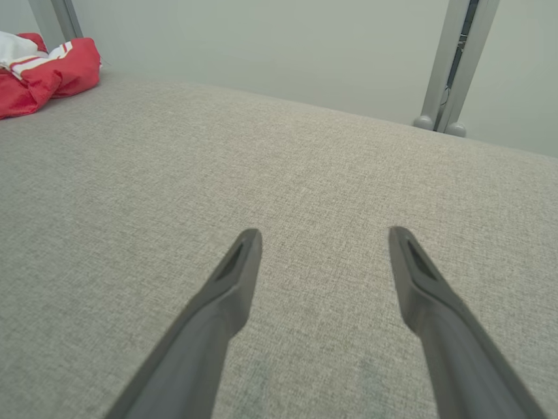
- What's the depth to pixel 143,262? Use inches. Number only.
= 7.6
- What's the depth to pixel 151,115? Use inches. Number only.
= 13.6
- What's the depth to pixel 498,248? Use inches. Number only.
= 7.4
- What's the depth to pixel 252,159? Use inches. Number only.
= 10.7
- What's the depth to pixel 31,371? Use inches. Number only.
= 6.0
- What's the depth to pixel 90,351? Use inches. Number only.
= 6.1
